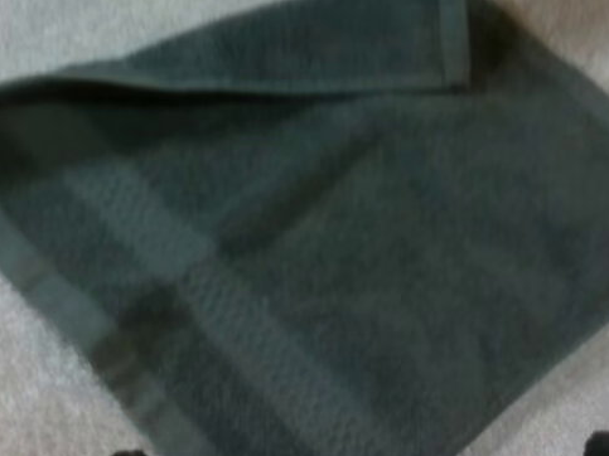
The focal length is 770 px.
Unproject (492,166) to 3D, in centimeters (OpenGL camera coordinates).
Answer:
(9.5, 3.1, -38.6)

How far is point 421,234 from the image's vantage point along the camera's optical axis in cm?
36.4

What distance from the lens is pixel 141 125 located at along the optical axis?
373 mm

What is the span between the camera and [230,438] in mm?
312

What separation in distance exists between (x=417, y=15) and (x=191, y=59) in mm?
127

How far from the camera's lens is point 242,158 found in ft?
1.22

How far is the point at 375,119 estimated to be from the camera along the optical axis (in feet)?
1.28

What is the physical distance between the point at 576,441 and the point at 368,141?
0.17 meters

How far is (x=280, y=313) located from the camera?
0.34m

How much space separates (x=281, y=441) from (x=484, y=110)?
0.660ft

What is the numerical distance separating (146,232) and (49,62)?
0.10 m

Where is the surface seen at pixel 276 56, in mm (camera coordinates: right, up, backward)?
(-14, 88, -394)

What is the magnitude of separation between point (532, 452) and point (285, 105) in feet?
0.66

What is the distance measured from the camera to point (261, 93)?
38.5 centimetres

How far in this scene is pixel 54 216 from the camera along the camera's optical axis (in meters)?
0.35

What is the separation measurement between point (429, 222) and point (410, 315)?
49mm

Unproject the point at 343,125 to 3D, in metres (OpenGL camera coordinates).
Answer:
(0.020, 0.052, -0.387)

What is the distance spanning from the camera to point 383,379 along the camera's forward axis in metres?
0.33
